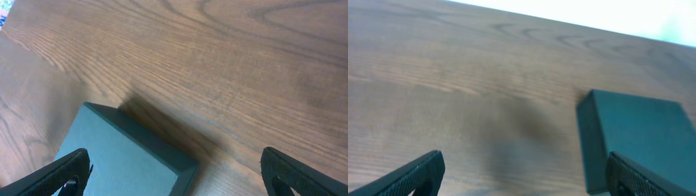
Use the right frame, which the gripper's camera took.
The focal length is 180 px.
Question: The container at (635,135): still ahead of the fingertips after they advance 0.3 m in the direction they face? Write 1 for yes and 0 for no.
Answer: 0

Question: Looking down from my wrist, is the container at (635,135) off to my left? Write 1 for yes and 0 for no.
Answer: 0

